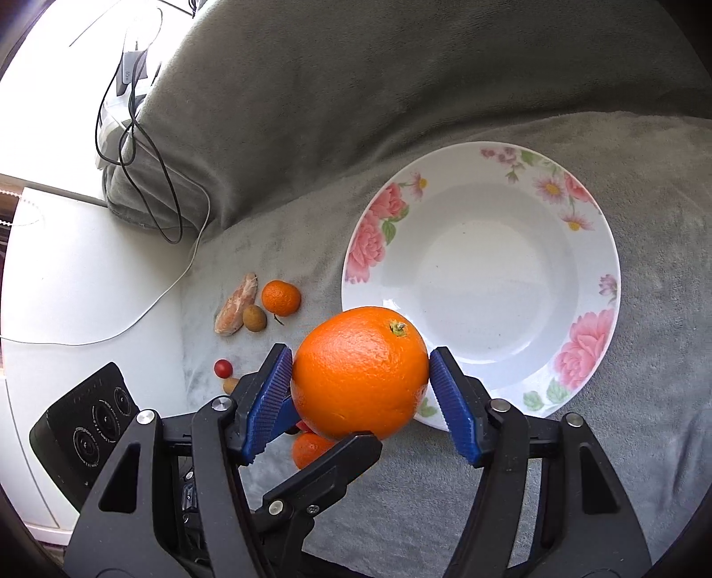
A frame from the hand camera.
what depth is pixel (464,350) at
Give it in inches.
The camera sees pixel (464,350) at a depth of 6.5 inches.
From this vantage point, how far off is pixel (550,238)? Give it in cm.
The camera sees pixel (550,238) at a depth of 13.5 centimeters.
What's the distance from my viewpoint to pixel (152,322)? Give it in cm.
The camera sees pixel (152,322) at a depth of 38.2 centimeters.
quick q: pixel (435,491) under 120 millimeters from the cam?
no
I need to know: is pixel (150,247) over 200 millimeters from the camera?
yes
